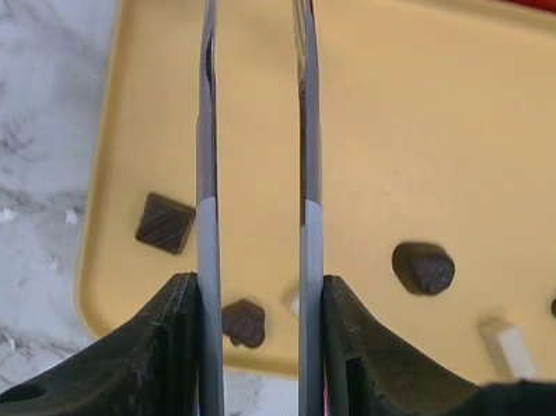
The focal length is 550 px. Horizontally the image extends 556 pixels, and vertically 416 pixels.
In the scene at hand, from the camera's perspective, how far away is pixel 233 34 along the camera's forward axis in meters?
0.290

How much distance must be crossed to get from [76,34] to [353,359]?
0.257 m

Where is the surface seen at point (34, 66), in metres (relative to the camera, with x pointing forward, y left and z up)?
(0.285, 0.126, 0.073)

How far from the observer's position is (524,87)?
1.010 ft

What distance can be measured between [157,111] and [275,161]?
0.068 metres

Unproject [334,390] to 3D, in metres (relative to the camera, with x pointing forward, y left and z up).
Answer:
(0.103, -0.011, -0.034)

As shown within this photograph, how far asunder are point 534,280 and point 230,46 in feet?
0.722

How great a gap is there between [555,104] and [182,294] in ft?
0.886

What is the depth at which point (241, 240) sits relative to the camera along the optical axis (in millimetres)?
302

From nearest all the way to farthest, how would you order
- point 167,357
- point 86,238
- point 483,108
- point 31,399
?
point 31,399
point 167,357
point 86,238
point 483,108

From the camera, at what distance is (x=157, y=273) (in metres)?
0.300

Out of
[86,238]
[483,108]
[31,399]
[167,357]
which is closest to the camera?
[31,399]

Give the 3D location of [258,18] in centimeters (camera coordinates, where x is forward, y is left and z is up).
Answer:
(29.1, 1.0, 10.0)

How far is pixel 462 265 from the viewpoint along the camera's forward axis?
0.316 m

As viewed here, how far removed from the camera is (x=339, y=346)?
0.317 feet

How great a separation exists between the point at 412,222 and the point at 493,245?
51 millimetres

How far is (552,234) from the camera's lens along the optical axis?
31.9 centimetres

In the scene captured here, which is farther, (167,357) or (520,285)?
(520,285)

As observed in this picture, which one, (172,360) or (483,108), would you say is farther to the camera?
(483,108)

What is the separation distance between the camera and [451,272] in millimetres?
298

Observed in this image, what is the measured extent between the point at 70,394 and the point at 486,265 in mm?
287

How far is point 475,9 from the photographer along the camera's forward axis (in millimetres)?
297

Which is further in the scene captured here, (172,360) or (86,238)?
(86,238)
